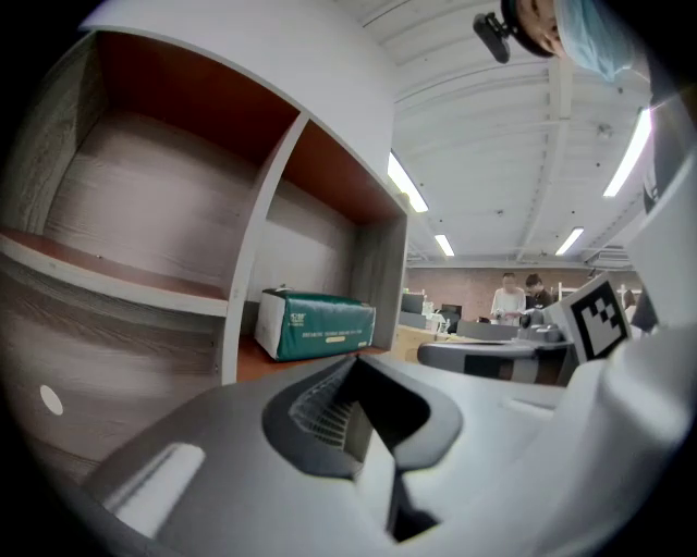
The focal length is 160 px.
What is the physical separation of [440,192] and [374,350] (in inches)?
109.17

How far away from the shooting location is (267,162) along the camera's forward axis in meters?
0.152

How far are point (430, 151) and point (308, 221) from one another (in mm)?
2158

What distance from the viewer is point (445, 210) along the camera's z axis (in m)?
2.609

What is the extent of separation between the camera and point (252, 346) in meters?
0.184

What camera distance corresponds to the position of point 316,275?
1.035ft

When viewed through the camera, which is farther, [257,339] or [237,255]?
[257,339]

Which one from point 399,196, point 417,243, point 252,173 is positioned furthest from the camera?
point 417,243

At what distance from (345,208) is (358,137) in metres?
0.276

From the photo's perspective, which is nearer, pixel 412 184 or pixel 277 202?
pixel 277 202

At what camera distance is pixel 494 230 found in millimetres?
2632

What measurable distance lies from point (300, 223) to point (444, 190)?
2.715 metres

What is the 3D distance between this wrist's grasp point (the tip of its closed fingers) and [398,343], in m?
2.124

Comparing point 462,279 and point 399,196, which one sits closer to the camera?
point 399,196

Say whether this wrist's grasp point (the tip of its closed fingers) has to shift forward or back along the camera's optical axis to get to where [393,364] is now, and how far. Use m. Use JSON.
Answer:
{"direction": "back", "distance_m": 0.021}

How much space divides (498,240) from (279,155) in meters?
4.495

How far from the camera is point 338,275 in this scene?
356 mm

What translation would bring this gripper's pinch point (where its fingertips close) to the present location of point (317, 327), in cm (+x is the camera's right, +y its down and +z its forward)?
(-4.5, 0.8, 7.4)

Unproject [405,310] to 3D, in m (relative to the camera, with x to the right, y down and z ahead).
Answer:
(0.833, 0.529, 2.341)

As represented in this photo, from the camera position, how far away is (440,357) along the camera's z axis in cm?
11.9

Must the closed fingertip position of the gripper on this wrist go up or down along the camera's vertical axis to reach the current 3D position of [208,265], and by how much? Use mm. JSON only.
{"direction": "up", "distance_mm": 66}

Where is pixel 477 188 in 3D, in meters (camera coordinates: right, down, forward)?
(1.874, -1.272, 1.883)

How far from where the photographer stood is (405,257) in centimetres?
30.1

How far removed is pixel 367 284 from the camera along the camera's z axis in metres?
0.343

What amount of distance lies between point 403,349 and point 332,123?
7.125 ft

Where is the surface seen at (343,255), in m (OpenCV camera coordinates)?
(-0.014, -0.045, 0.368)

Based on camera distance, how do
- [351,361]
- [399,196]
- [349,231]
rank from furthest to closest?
1. [349,231]
2. [399,196]
3. [351,361]
